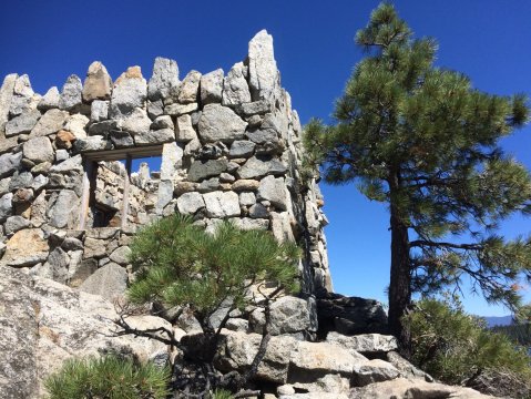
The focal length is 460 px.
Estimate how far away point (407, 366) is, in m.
3.633
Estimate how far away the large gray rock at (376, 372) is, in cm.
318.8
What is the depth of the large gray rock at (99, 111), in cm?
524.0
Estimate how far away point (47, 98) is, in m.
5.516
